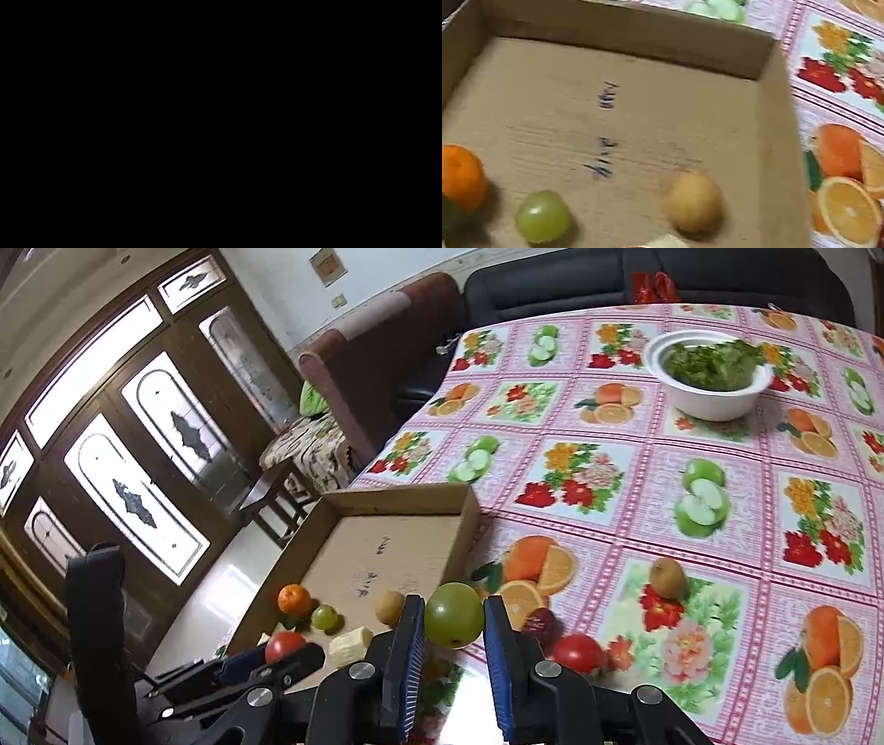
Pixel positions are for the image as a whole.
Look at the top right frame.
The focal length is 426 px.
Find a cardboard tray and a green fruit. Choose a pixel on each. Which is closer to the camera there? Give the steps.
Cardboard tray: at (631, 34), depth ≈ 26.8 cm
Green fruit: at (542, 218), depth ≈ 18.2 cm
Comparison: 18.2 < 26.8
Closer: green fruit
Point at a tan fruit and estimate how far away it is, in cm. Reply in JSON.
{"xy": [691, 203], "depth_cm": 19.3}
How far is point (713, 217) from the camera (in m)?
0.198
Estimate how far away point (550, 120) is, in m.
0.239
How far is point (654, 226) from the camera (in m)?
0.205
